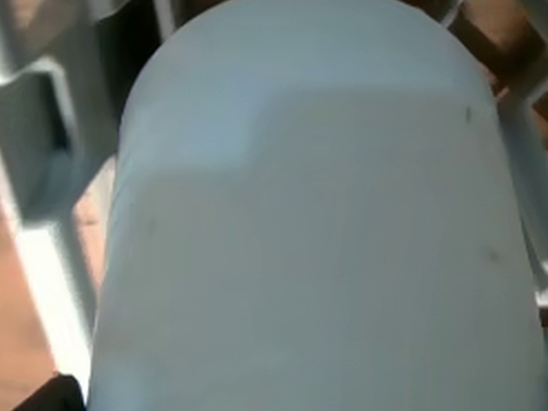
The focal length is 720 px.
Q: From this vantage point, how far off is pixel 233,54, in centimeters? Digits only.
A: 11.2
Q: From this vantage point, how far off is pixel 325,51, in centimeters? Digits only.
A: 11.1
Q: From this vantage point, how far off is pixel 330,173, in centimeters? Digits only.
A: 9.6
Q: From this vantage point, how far off is pixel 279,78, in centimeters? Digits only.
A: 10.6
Q: From this vantage point, how far off is pixel 246,184, in centimeters? Digits only.
A: 9.6
